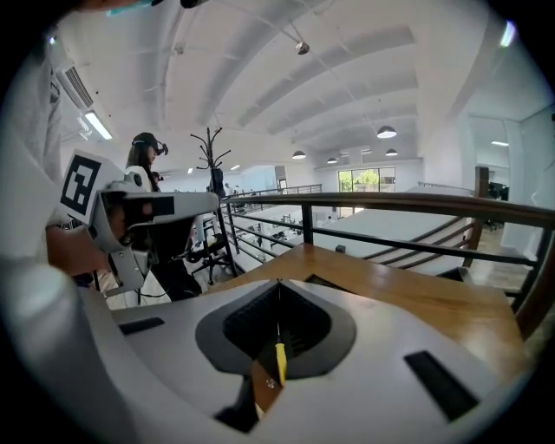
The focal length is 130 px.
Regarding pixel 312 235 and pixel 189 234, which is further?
pixel 312 235

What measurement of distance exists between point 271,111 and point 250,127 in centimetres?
136.3

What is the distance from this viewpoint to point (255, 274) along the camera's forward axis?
54.8 centimetres

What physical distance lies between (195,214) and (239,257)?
214.3 centimetres

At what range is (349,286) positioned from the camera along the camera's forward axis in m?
0.412

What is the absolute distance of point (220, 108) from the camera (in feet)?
10.573

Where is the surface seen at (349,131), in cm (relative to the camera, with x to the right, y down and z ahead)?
(302.6, -380.7, 461.0)

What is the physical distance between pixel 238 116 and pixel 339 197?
5133 mm

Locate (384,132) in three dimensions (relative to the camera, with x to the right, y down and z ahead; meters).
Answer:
(2.629, -2.196, 2.387)

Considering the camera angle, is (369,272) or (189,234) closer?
(189,234)

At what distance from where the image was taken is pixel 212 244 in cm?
173.0

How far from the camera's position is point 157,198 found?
0.107 meters

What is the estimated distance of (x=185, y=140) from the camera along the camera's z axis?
4.078 meters

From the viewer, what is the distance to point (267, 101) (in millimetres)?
3284

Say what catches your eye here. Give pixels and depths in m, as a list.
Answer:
- dark railing [390,204]: 0.504 m

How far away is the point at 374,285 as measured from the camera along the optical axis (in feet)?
1.274

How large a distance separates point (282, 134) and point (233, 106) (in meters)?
2.673

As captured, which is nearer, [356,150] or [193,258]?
[193,258]
